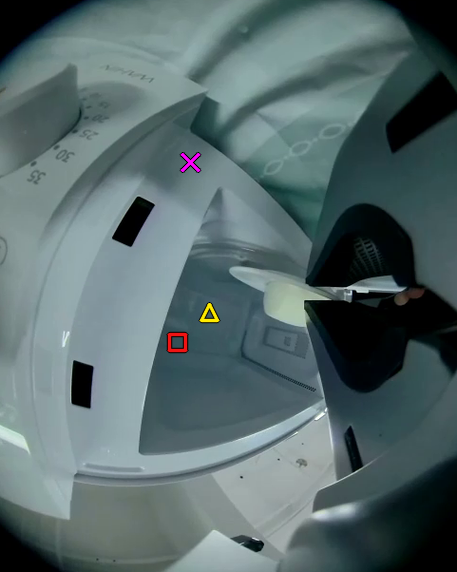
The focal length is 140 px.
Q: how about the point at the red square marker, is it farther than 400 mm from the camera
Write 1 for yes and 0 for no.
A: 0
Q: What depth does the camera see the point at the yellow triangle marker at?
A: 339 mm
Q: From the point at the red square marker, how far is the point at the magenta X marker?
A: 303 mm
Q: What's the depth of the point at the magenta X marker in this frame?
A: 84 mm
